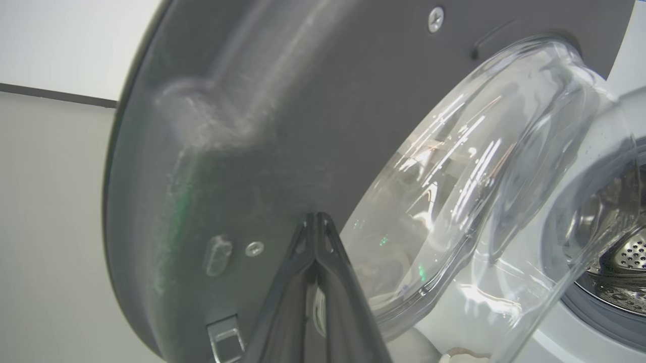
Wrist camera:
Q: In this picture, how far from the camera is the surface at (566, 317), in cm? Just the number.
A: 35.7
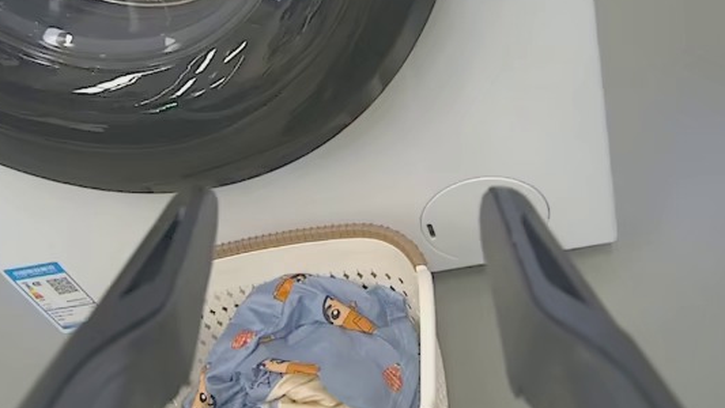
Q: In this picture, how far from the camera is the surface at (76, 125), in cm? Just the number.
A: 45.3
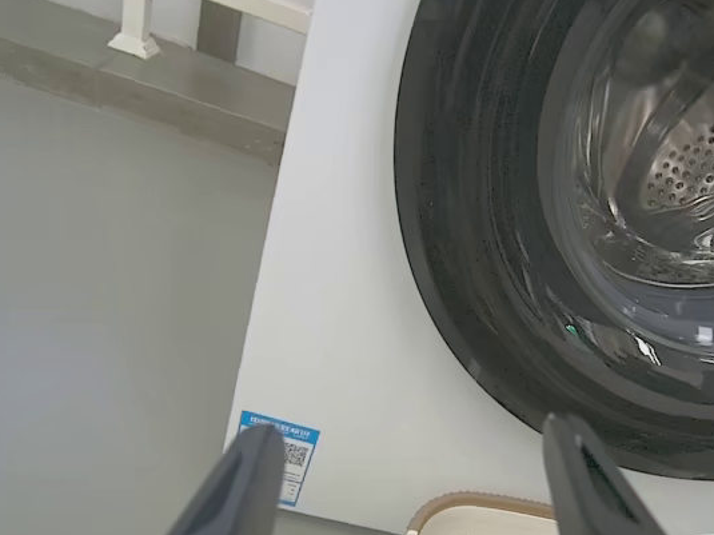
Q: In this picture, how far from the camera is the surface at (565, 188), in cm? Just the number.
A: 40.4
